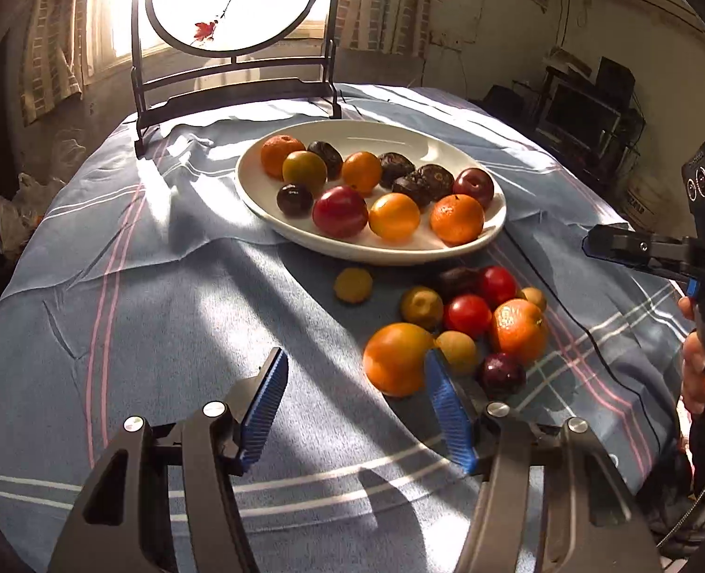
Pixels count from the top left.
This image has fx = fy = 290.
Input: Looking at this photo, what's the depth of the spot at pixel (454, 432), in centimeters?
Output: It's 7.8 cm away.
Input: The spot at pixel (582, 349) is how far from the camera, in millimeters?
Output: About 173 mm from the camera.
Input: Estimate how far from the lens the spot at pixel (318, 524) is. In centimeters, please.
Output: Approximately 9.8 cm.
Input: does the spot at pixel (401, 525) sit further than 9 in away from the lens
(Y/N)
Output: N
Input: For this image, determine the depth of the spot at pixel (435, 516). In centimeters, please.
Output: 10.2 cm or so.
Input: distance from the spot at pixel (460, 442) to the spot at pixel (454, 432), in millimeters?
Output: Estimated: 6 mm.
